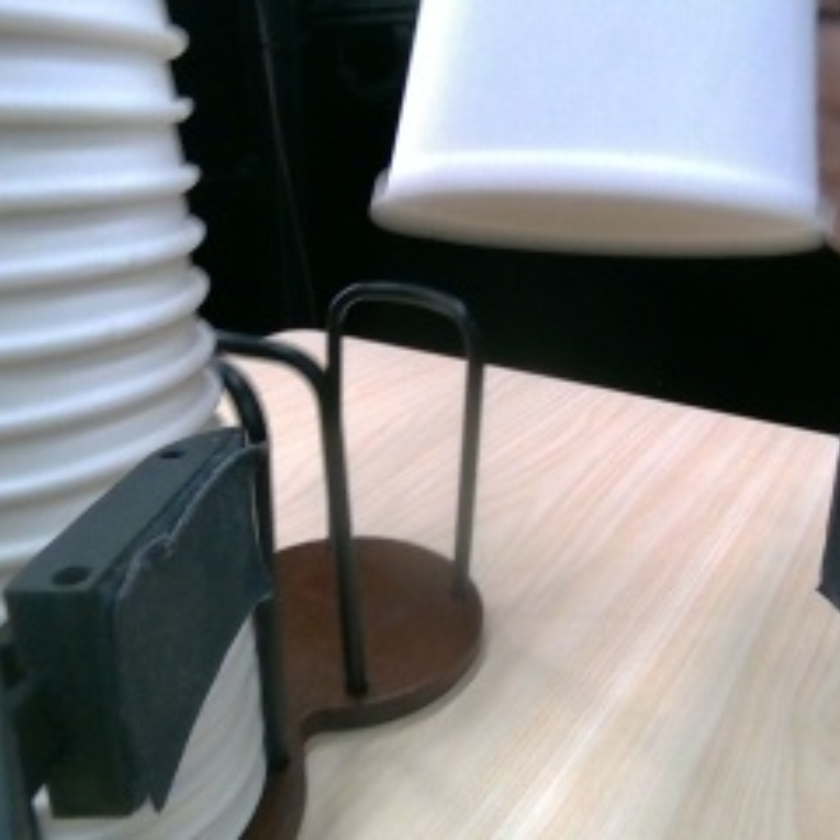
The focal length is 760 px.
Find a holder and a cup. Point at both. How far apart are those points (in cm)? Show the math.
Holder: pixel (404, 614), depth ~ 29.3 cm
Cup: pixel (614, 113), depth ~ 11.5 cm
Difference in the image plane ~ 13.0 cm
Depth difference = 29.3 - 11.5 = 17.8 cm
Straight-line distance = sqrt(difference in the image plane**2 + depth difference**2) = sqrt(13.0**2 + 17.8**2) = 22.0 cm
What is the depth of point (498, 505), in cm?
40.2
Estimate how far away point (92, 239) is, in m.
0.13
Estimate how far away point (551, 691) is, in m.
0.27
